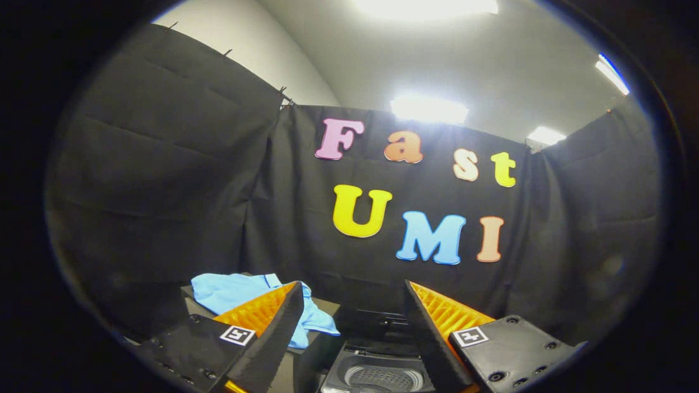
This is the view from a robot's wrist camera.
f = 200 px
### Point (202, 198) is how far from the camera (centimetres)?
81.8

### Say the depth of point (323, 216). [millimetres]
1123

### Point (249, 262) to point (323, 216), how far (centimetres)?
56.0

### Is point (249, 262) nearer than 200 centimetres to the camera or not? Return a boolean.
true

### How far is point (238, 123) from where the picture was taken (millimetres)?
946

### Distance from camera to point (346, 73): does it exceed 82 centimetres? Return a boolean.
true

